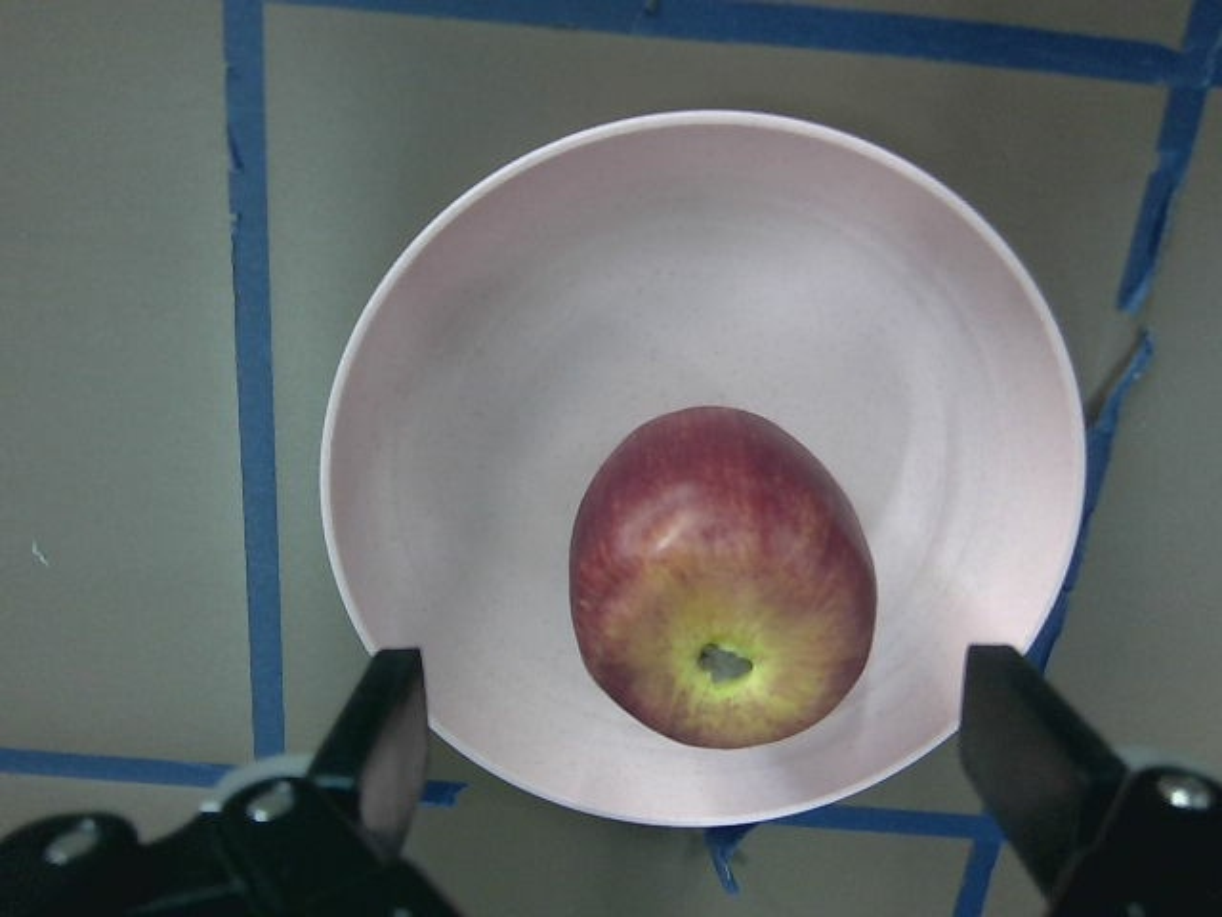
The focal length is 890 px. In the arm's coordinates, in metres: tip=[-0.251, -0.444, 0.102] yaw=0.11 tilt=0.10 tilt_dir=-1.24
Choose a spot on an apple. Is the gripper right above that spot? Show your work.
Apple: pixel (722, 600)
Going straight down, the gripper lands at: (681, 605)
Error right in the image ≈ 0.008 m
Error up in the image ≈ 0.001 m
Image right, in the arm's axes = (cos(yaw), sin(yaw)) = (cos(0.11), sin(0.11)) = (0.994, 0.110)
Image up, in the arm's axes = (-sin(yaw), cos(yaw)) = (-0.110, 0.994)
Move = error right * image right + error up * image up = 0.008 * (0.994, 0.110) + 0.001 * (-0.110, 0.994) = (0.008, 0.002) m
New position = tip + move = (-0.251, -0.444) + (0.008, 0.002) = (-0.243, -0.442) m
Distance to move = sqrt(0.008^2 + 0.002^2) = 0.008 m
Lined up (within 0.02 m)? 0.008 < 0.02, so yes
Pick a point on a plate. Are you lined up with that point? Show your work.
Plate: pixel (667, 287)
Going straight down, the gripper lands at: (681, 605)
Error right in the image ≈ 0.000 m
Error up in the image ≈ 0.057 m
Image right, in the arm's axes = (cos(yaw), sin(yaw)) = (cos(0.11), sin(0.11)) = (0.994, 0.110)
Image up, in the arm's axes = (-sin(yaw), cos(yaw)) = (-0.110, 0.994)
Move = error right * image right + error up * image up = 0.000 * (0.994, 0.110) + 0.057 * (-0.110, 0.994) = (-0.006, 0.057) m
New position = tip + move = (-0.251, -0.444) + (-0.006, 0.057) = (-0.257, -0.387) m
Distance to move = sqrt((-0.006)^2 + 0.057^2) = 0.057 m
Lined up (within 0.02 m)? 0.057 >= 0.02, so no
